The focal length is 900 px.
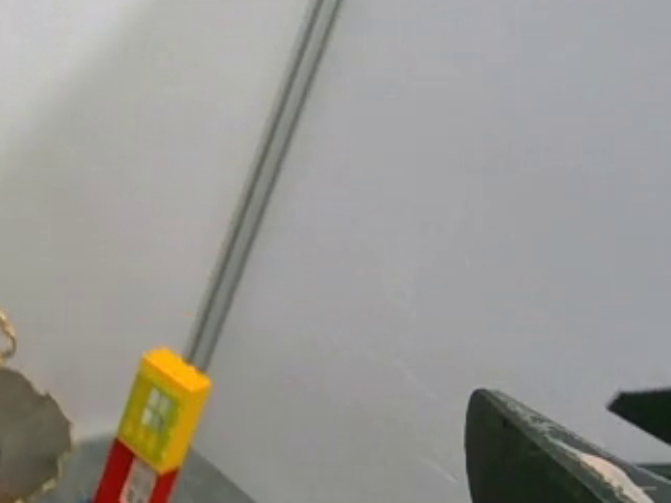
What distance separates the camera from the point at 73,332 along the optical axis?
39.18 inches

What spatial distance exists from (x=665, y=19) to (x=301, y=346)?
1.720ft

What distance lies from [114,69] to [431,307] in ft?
1.373

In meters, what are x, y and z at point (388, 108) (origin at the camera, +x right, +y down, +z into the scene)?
(0.054, -0.157, 1.020)

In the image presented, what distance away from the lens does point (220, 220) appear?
1110mm

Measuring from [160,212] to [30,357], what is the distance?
0.221m

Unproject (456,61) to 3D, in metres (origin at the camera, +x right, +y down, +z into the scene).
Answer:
(0.121, -0.197, 0.971)

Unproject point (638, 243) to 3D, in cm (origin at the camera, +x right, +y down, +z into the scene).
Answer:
(27.5, -0.6, 87.1)

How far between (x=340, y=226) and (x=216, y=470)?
348mm

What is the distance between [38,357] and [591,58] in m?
0.649

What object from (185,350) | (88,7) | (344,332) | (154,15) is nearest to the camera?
(88,7)

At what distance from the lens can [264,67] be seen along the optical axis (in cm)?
104.6

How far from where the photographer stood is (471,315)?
96.9cm

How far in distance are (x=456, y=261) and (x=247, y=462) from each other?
39.6 cm

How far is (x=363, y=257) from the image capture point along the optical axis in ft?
3.427

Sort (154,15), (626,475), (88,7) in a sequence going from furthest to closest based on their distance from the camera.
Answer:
(154,15) > (88,7) > (626,475)

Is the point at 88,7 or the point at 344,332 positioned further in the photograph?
the point at 344,332

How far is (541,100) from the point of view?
0.921 meters

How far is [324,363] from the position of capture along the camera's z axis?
107.8cm

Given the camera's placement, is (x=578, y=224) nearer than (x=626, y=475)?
No

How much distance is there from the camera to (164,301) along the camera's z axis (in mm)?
1099

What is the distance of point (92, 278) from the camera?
3.215 ft

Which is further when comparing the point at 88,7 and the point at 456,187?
the point at 456,187
